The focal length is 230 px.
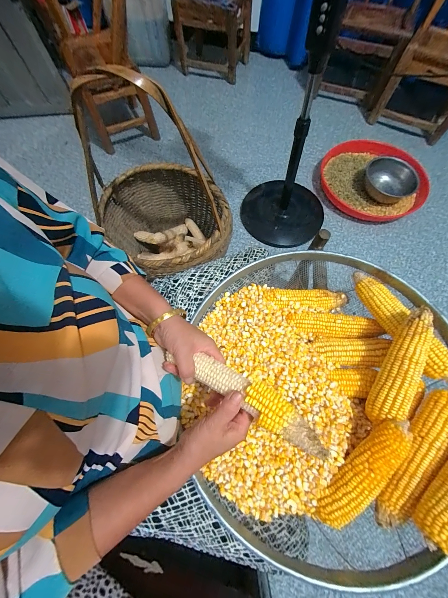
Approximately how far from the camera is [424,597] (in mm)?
574

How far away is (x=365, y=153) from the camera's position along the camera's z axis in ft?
3.538

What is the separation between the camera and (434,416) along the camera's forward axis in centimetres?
36.4

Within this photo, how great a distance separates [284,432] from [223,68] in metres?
1.691

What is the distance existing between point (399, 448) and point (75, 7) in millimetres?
2013

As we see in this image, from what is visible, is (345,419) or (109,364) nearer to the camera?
(109,364)

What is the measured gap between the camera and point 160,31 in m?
1.170

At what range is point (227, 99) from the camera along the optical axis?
1.263 metres

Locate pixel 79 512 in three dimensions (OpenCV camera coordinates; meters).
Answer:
(-0.154, 0.227, 0.243)

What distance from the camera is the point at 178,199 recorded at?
0.846m

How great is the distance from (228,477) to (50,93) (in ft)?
5.419

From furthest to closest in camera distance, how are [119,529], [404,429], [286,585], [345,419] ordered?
1. [286,585]
2. [345,419]
3. [404,429]
4. [119,529]

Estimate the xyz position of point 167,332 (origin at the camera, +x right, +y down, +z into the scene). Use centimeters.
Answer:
(-7.8, 4.7, 31.3)

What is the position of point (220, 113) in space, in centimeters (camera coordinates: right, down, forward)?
(-1.9, -99.1, 122.3)

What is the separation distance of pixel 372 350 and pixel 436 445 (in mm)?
158

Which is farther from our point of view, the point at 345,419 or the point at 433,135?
the point at 433,135

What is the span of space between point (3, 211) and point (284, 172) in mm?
1146

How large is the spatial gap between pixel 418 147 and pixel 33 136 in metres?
1.877

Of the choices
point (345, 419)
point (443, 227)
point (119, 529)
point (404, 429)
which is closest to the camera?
point (119, 529)

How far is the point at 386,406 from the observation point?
36.8 centimetres

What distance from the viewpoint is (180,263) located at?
604 mm

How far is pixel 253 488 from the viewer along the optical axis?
35.5 centimetres
